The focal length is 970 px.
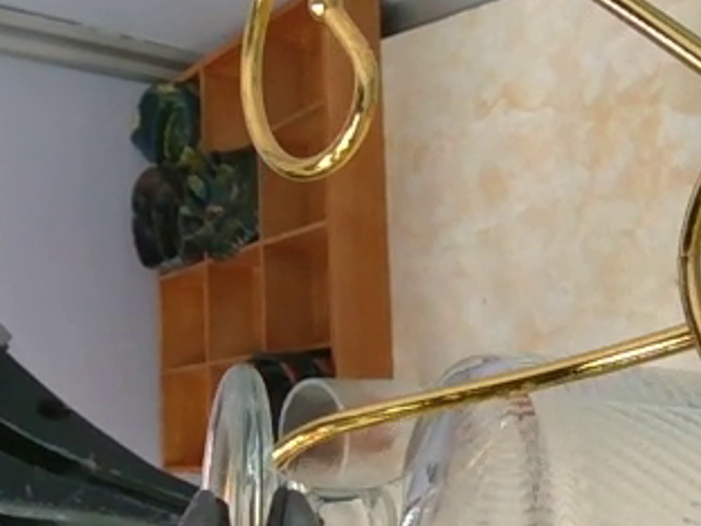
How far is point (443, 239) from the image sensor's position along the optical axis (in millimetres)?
649

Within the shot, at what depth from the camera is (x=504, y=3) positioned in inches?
24.70

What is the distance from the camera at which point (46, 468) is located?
24.2cm

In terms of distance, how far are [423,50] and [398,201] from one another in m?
0.102

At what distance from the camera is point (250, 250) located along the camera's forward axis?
2.431 feet

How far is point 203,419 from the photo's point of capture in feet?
2.604

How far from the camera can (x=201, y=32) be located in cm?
83.3

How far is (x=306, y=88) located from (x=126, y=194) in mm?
233

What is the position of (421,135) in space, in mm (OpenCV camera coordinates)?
(46, -84, 678)

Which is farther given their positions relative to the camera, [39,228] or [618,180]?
[39,228]

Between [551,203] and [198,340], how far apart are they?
13.67 inches

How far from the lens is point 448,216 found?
649 millimetres

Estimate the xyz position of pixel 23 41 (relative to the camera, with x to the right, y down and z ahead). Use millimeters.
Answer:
(-269, -180, 801)

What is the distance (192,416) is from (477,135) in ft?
1.134

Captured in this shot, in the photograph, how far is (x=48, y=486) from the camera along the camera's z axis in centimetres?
23.3

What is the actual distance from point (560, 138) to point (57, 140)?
0.449 metres

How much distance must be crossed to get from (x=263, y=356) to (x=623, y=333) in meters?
0.256

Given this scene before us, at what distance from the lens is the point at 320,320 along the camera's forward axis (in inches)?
26.94

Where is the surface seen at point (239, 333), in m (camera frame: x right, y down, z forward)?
(-0.089, 0.057, 0.765)
